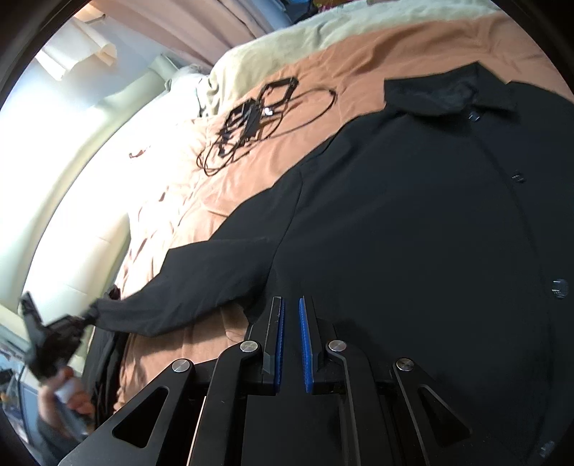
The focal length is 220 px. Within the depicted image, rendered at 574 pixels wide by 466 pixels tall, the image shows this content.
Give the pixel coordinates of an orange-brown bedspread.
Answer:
(305, 148)

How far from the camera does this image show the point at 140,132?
72.6 centimetres

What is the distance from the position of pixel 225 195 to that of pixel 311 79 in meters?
0.354

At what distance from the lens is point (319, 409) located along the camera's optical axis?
0.106 meters

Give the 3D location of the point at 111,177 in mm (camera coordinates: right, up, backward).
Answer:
(-756, 295, -686)

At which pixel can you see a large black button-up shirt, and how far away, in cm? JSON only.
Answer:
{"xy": [412, 222], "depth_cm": 13.9}

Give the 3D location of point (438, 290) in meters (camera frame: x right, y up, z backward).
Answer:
(0.088, -0.026, -0.108)

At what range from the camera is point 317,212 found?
19.1 cm

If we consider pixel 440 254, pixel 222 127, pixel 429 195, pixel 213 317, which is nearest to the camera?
pixel 440 254

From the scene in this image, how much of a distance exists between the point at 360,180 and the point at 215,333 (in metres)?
0.205

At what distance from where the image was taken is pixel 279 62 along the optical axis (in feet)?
1.841

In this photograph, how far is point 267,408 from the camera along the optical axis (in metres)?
0.121

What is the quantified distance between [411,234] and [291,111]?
1.365 ft

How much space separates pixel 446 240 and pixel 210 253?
0.220m

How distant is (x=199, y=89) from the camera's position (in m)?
0.716

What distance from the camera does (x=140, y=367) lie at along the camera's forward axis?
25.2 cm

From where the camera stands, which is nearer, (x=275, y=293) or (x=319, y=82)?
(x=275, y=293)

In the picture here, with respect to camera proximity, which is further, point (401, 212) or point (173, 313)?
point (173, 313)

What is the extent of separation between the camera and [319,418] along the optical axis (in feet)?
0.335
